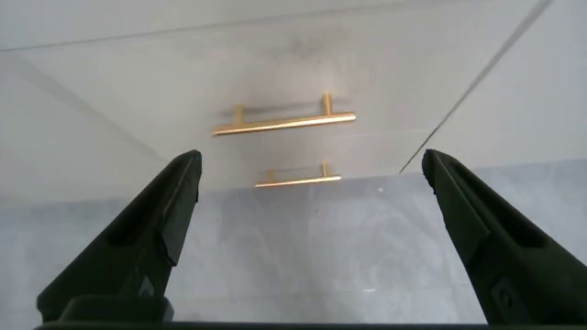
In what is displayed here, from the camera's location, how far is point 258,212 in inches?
30.18

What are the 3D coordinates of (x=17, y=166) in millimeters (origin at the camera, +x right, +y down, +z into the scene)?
(-376, 2, 409)

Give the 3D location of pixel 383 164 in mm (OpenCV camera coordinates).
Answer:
(162, 0, 528)

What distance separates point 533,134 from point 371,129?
0.860 feet

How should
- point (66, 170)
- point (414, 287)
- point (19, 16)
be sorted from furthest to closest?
point (414, 287) > point (66, 170) > point (19, 16)

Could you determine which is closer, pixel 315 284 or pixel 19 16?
pixel 19 16

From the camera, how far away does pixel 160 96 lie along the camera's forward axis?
10.70 inches

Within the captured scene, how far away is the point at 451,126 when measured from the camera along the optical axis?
0.390m

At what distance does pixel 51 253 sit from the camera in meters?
0.802

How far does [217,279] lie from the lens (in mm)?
729

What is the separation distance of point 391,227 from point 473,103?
443 mm

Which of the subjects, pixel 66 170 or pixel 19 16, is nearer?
pixel 19 16

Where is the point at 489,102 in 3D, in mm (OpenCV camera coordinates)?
(221, -70, 333)

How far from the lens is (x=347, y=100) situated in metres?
0.304

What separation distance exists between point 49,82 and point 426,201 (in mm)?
728

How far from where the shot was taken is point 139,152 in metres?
0.393

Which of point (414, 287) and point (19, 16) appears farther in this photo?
point (414, 287)

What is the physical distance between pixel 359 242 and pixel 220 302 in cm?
35.9

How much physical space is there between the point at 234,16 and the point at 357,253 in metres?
0.628

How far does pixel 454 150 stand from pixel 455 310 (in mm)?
398

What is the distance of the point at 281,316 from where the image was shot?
2.270 feet

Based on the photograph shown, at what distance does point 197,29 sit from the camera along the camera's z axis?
0.659 ft

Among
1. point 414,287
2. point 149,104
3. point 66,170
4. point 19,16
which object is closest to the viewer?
point 19,16
